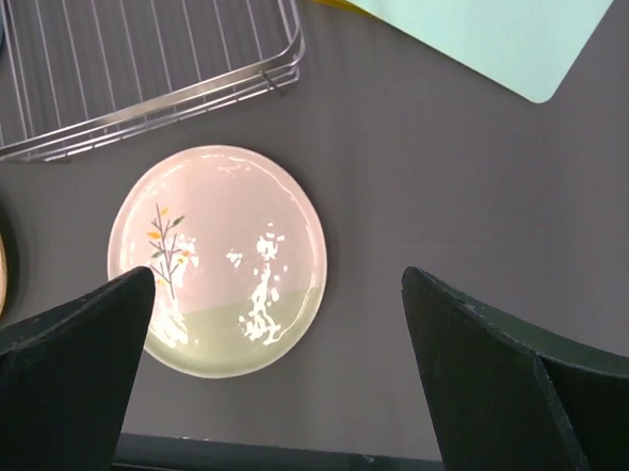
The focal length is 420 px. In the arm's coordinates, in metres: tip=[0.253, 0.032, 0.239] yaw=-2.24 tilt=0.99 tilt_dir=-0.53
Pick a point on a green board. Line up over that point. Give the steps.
Green board: at (470, 14)
Where the gripper would land: (333, 266)
Error right in the picture ≈ 0.120 m
Error up in the picture ≈ 0.215 m
Picture right, in the arm's axes = (cos(yaw), sin(yaw)) = (cos(-2.24), sin(-2.24)) = (-0.620, -0.784)
Picture up, in the arm's axes = (-sin(yaw), cos(yaw)) = (0.784, -0.620)
Move = error right · picture right + error up · picture up = 0.120 · (-0.620, -0.784) + 0.215 · (0.784, -0.620) = (0.094, -0.227) m
Target = tip + move = (0.253, 0.032) + (0.094, -0.227) = (0.347, -0.195) m
Length of the move = √(0.094² + (-0.227)²) = 0.246 m
Already lined up (within 0.02 m)? 0.246 ≥ 0.02, so no
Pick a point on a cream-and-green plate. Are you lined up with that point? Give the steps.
Cream-and-green plate: at (216, 260)
Where the gripper would land: (333, 266)
Error right in the picture ≈ -0.107 m
Error up in the picture ≈ 0.005 m
Picture right, in the arm's axes = (cos(yaw), sin(yaw)) = (cos(-2.24), sin(-2.24)) = (-0.620, -0.784)
Picture up, in the arm's axes = (-sin(yaw), cos(yaw)) = (0.784, -0.620)
Move = error right · picture right + error up · picture up = -0.107 · (-0.620, -0.784) + 0.005 · (0.784, -0.620) = (0.070, 0.081) m
Target = tip + move = (0.253, 0.032) + (0.070, 0.081) = (0.323, 0.113) m
Length of the move = √(0.070² + 0.081²) = 0.107 m
Lined up (within 0.02 m)? 0.107 ≥ 0.02, so no
